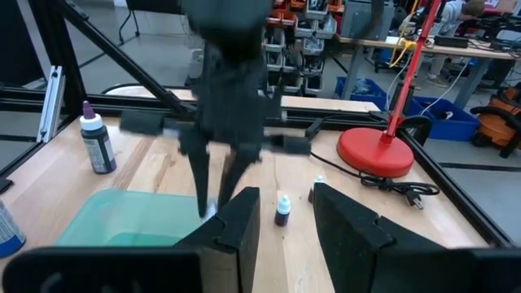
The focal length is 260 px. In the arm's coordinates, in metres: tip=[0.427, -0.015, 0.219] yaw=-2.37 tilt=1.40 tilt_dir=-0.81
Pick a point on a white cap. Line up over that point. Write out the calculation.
White cap: at (282, 207)
Where the gripper would land: below the picture
Offset right in the picture ≈ 0.032 m
Offset up in the picture ≈ 0.184 m
Picture right, in the arm's axes = (cos(yaw), sin(yaw)) = (cos(-2.37), sin(-2.37)) = (-0.717, -0.697)
Picture up, in the arm's axes = (-sin(yaw), cos(yaw)) = (0.697, -0.717)
Move = offset right × picture right + offset up × picture up = 0.032 × (-0.717, -0.697) + 0.184 × (0.697, -0.717) = (0.105, -0.154) m
Target = tip + move = (0.427, -0.015) + (0.105, -0.154) = (0.532, -0.169) m
Length of the move = √(0.105² + (-0.154)²) = 0.186 m
Lined up before moving (within 0.02 m)? 0.186 ≥ 0.02, so no
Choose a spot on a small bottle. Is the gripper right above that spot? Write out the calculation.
Small bottle: at (94, 134)
Where the gripper would land: below the picture
Offset right in the picture ≈ -0.245 m
Offset up in the picture ≈ 0.253 m
Picture right, in the arm's axes = (cos(yaw), sin(yaw)) = (cos(-2.37), sin(-2.37)) = (-0.717, -0.697)
Picture up, in the arm's axes = (-sin(yaw), cos(yaw)) = (0.697, -0.717)
Move = offset right × picture right + offset up × picture up = -0.245 × (-0.717, -0.697) + 0.253 × (0.697, -0.717) = (0.352, -0.011) m
Target = tip + move = (0.427, -0.015) + (0.352, -0.011) = (0.779, -0.026) m
Length of the move = √(0.352² + (-0.011)²) = 0.352 m
Lined up (within 0.02 m)? 0.352 ≥ 0.02, so no
